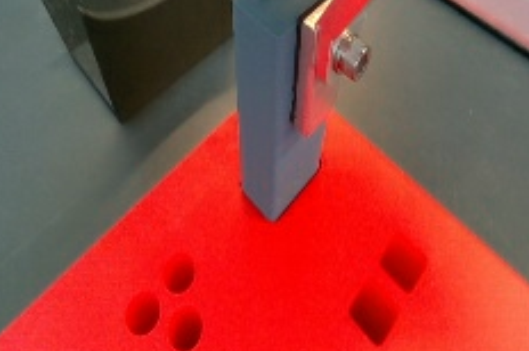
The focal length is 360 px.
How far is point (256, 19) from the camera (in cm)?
12.2
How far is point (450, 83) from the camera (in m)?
0.29
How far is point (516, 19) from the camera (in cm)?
6.5
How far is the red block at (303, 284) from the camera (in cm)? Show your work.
Actual span ≈ 21.8 cm
Edges: (55, 284), (525, 284)
Span in pixels = 525 - 55 = 470 px
Depth = focal length · actual span / span in pixels = 360 · 21.8 / 470 = 16.7 cm
